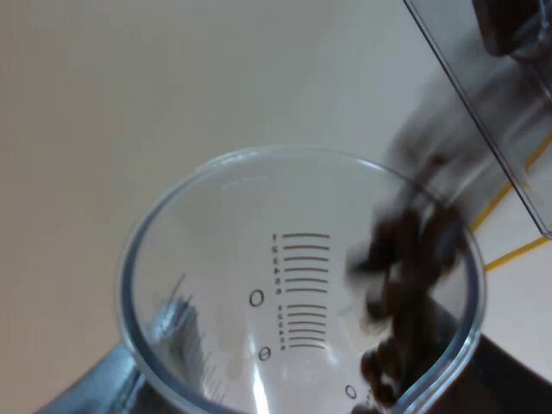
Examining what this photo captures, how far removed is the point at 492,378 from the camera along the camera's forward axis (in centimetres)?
8.0

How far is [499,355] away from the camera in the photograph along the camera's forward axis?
0.086 meters

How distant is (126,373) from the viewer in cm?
8.3

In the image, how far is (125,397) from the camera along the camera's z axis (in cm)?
7.7

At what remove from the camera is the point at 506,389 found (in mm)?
76

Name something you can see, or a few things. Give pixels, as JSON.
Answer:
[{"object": "transparent bean hopper", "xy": [483, 95]}, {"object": "clear measuring glass", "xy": [293, 285]}]

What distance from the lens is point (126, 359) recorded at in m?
0.088
